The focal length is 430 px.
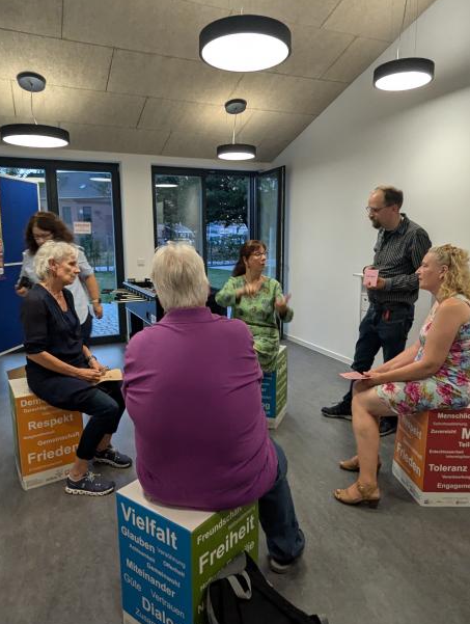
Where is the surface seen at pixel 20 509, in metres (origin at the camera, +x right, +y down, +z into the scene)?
(-1.09, 1.00, 2.16)

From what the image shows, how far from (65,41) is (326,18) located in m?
2.00

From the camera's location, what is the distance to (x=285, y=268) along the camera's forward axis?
18.3ft

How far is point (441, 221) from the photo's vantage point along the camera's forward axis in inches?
132

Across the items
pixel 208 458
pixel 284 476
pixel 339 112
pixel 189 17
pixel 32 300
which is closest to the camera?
pixel 208 458

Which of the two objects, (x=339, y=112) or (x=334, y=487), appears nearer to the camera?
(x=334, y=487)

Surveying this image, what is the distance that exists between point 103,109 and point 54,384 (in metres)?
3.06

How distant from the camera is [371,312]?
3.04 m

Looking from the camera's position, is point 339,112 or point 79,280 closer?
point 79,280

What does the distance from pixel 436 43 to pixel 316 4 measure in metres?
0.97

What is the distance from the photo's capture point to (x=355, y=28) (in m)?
3.46

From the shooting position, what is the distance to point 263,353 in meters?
2.82

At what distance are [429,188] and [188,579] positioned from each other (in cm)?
330

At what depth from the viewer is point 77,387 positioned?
218 cm

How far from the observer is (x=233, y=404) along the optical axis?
4.11ft

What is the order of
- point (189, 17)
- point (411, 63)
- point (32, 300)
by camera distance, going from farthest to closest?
point (189, 17) > point (411, 63) > point (32, 300)

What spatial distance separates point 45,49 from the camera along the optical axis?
3.27m

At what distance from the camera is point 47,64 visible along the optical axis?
3.42m

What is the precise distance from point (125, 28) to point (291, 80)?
62.6 inches

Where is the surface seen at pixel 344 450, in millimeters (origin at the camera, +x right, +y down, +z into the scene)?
(708, 888, 2758)

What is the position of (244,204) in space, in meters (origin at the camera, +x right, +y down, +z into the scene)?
(0.13, -1.56, 6.17)

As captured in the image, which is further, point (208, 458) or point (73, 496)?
point (73, 496)

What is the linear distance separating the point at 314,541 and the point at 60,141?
3338mm
